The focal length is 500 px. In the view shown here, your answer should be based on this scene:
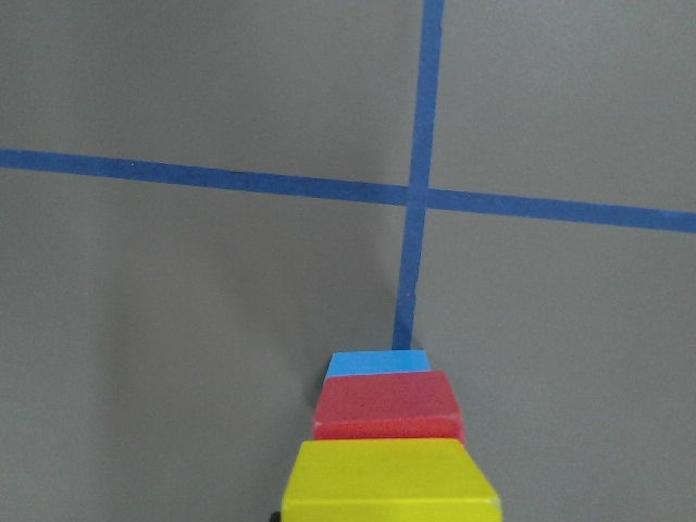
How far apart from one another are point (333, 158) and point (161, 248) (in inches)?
4.01

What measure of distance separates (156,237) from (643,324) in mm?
256

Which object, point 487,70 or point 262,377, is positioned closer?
point 487,70

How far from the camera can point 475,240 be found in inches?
10.13

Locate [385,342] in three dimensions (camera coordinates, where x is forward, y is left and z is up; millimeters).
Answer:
(266, -20, -41)

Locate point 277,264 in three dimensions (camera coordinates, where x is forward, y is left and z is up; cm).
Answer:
(26.4, 3.7, -0.1)

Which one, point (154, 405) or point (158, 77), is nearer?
point (158, 77)

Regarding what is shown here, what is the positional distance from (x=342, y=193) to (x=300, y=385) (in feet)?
0.34

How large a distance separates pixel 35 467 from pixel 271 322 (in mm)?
161

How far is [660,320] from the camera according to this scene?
25.7cm

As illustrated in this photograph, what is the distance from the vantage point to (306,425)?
273 millimetres

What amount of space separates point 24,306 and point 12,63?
12.7 cm

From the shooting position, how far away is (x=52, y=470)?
0.28 meters

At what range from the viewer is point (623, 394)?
262 mm

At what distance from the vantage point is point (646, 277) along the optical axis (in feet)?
0.84

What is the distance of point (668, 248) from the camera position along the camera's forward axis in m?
0.25

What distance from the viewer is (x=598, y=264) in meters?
0.26

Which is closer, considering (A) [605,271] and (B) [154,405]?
(A) [605,271]

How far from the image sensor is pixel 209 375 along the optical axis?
10.73 inches

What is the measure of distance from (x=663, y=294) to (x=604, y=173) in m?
0.07

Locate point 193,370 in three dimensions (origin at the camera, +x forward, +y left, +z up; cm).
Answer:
(27.3, 8.4, -5.8)
